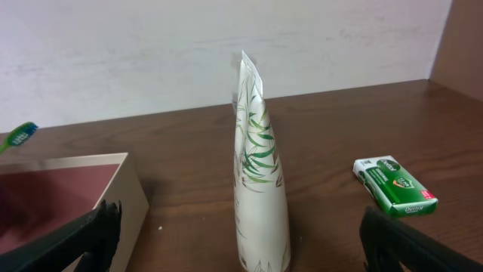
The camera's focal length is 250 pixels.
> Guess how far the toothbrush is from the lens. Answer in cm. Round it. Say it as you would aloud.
twenty-five centimetres
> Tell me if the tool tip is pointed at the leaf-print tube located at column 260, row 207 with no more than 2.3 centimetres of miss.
no
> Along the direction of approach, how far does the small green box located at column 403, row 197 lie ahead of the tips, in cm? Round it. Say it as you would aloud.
fifteen centimetres
